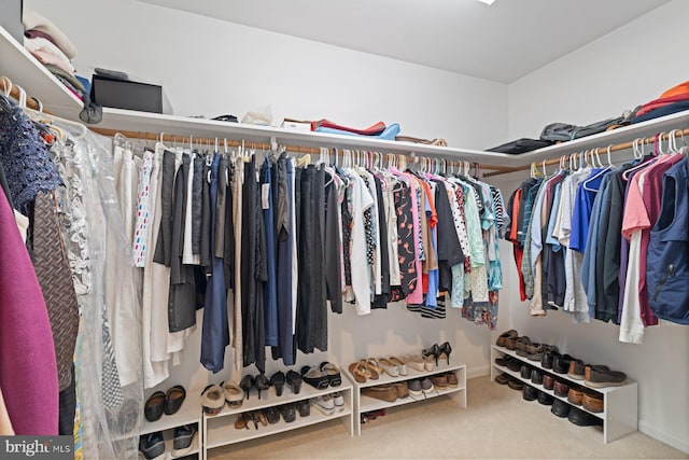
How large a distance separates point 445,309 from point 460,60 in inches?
76.0

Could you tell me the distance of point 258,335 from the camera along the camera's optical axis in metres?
1.36

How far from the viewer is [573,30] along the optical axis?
79.4 inches

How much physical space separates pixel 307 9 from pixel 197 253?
154 centimetres

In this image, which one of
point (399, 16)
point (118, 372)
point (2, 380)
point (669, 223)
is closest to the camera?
point (2, 380)

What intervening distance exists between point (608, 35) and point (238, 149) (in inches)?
98.9

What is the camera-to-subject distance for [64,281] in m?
0.61

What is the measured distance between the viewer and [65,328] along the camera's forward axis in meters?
0.60

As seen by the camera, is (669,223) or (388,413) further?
(388,413)

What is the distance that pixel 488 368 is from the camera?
8.77 feet

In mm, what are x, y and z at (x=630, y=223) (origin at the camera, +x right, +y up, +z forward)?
(1265, 29, 1361)

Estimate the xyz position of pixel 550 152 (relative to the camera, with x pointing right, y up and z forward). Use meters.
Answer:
(1.37, 0.51, 2.04)

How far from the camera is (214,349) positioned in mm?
1314

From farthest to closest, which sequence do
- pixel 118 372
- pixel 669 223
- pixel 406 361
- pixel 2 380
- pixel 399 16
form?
1. pixel 406 361
2. pixel 399 16
3. pixel 669 223
4. pixel 118 372
5. pixel 2 380

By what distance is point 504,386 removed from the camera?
246cm

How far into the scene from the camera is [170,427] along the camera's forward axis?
1.56m

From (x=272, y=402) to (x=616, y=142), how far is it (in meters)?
2.51

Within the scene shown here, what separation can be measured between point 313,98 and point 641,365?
270 cm

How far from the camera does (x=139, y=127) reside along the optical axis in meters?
1.58

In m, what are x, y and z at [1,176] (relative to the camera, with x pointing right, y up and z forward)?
(-0.53, 0.08, 0.48)

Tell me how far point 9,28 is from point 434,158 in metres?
1.96

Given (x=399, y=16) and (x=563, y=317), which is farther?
(x=563, y=317)

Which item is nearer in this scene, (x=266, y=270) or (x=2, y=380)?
(x=2, y=380)
